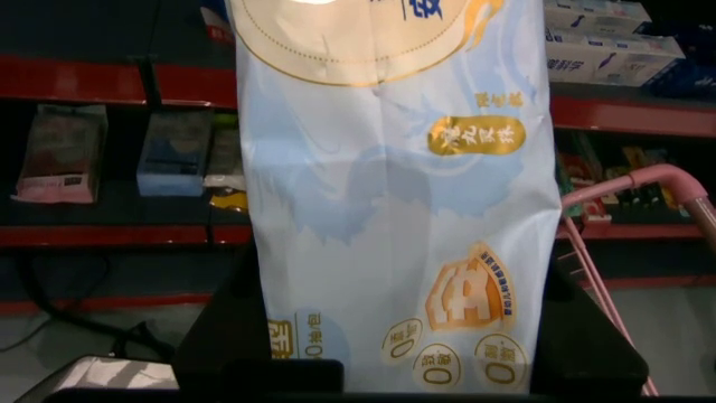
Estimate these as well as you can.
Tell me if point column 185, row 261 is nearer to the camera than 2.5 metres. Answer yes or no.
Yes.
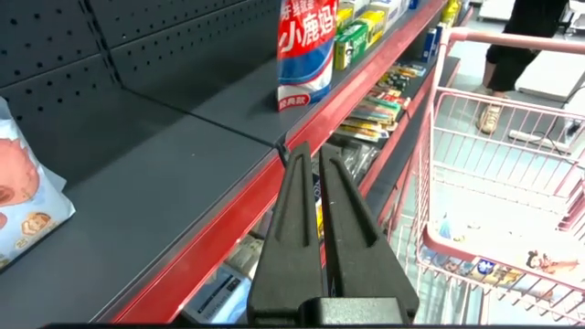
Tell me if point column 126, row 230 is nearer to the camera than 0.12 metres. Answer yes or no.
No.
